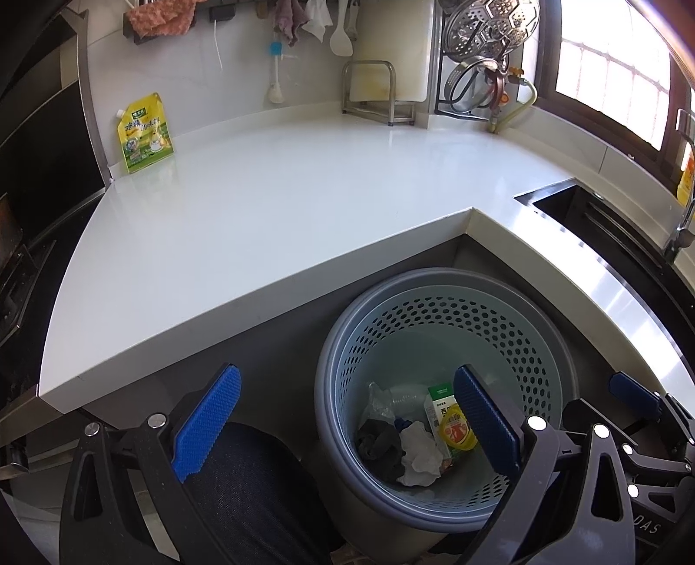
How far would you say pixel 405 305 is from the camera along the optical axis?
30.5 cm

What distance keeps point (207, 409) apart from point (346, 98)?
2.669ft

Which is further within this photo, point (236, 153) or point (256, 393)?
point (236, 153)

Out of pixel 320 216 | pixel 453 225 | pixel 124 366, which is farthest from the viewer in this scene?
pixel 453 225

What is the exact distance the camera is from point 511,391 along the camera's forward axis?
0.948 feet

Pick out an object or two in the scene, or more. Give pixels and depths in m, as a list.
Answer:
- yellow-green pouch (143, 133): 0.399 m
- L-shaped white counter (269, 204): 0.261 m

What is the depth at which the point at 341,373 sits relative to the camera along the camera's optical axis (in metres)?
0.248

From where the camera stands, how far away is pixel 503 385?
1.006ft

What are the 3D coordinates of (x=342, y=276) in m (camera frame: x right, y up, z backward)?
(-0.005, 0.012, -0.222)

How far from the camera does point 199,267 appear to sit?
0.194m

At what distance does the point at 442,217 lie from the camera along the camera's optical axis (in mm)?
248

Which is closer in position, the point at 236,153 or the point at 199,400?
the point at 199,400

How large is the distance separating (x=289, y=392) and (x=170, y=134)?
637 mm

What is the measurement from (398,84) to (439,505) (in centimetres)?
71.8

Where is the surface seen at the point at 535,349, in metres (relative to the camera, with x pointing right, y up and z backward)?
(0.221, -0.069, -0.252)

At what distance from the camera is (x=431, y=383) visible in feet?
1.384

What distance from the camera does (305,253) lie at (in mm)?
205

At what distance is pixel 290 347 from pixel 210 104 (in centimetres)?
62.2
